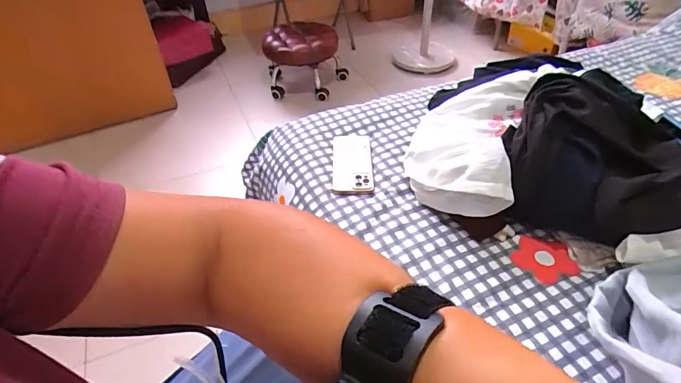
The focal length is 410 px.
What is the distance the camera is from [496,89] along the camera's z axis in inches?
30.41

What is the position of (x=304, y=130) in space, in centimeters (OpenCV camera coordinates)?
(-7.6, -12.7, 86.2)

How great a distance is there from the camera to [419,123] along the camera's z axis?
0.845m

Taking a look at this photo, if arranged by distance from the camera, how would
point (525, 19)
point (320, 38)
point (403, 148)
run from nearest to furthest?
1. point (403, 148)
2. point (320, 38)
3. point (525, 19)

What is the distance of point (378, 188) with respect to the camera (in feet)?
2.403

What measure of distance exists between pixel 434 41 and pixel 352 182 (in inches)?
59.75

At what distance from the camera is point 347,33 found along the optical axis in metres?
2.075

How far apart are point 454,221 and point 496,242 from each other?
0.071m

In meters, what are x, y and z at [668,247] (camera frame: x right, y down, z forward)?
(0.460, 0.078, 0.581)

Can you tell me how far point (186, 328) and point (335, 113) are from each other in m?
0.687

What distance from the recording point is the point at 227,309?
0.773 feet

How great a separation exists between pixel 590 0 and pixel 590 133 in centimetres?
122.2

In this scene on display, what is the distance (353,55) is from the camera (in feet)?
6.748

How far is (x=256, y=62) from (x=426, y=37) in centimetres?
87.0

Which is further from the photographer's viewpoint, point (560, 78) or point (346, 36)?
point (346, 36)

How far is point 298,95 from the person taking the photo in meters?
1.826

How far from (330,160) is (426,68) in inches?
52.47

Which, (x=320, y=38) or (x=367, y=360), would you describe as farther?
(x=320, y=38)

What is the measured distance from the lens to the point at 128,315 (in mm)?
234

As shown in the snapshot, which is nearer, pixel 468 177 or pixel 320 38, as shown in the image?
pixel 468 177

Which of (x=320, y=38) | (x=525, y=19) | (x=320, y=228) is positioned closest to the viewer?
(x=320, y=228)

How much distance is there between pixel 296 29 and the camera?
1627mm

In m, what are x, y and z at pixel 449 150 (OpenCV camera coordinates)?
(0.180, -0.068, 0.683)
